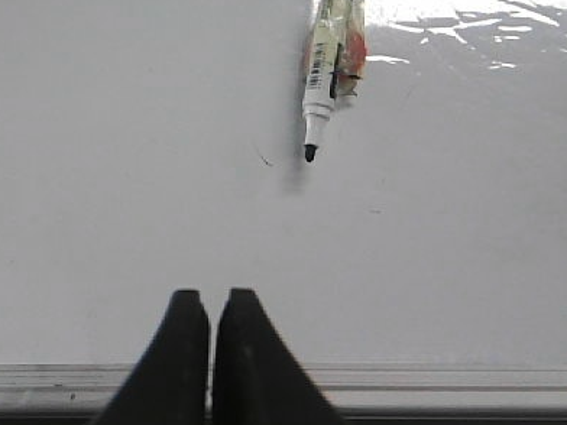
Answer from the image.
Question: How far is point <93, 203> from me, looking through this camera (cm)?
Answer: 33.0 centimetres

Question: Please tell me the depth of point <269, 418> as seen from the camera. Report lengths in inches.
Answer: 3.2 inches

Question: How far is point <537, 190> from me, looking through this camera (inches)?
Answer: 13.5 inches

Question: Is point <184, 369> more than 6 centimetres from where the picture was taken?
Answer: yep

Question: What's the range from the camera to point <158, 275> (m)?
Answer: 0.323 metres

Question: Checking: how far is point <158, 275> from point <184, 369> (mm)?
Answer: 238 millimetres

